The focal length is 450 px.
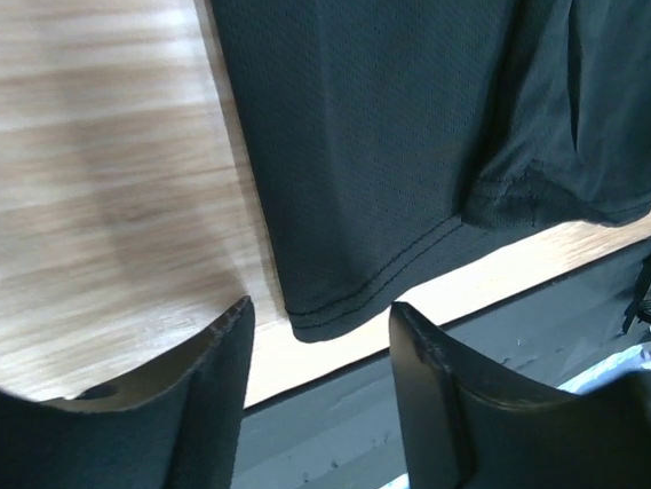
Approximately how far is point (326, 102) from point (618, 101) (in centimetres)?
13.8

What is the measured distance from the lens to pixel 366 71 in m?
0.126

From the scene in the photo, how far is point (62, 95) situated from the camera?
9.9 cm

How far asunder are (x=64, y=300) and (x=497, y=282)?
18.2cm

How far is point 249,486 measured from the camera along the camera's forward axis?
197 millimetres

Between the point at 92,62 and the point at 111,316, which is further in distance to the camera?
the point at 111,316

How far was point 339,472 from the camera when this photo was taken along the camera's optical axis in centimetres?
22.7

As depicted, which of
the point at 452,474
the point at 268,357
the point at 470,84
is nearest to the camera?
the point at 452,474

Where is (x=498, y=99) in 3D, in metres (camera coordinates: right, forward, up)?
(0.059, 0.154, 0.050)

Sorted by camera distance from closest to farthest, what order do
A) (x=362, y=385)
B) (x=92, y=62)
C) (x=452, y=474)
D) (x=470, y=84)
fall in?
(x=452, y=474) < (x=92, y=62) < (x=470, y=84) < (x=362, y=385)

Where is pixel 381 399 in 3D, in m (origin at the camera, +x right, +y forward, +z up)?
(0.027, 0.214, -0.074)

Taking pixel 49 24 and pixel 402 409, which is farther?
pixel 402 409

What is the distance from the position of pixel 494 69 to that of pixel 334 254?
8.1 centimetres

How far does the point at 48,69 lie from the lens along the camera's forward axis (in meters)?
0.095

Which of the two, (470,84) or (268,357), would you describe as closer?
(470,84)

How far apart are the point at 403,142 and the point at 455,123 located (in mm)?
21

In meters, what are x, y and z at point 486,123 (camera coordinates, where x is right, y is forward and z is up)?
(0.057, 0.157, 0.043)

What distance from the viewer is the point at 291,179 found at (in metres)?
0.131

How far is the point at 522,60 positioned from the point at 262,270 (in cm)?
10.9

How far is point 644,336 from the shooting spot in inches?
13.92

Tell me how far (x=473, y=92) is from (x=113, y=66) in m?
0.107

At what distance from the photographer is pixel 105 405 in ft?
0.213

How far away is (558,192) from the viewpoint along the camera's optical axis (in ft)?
0.584
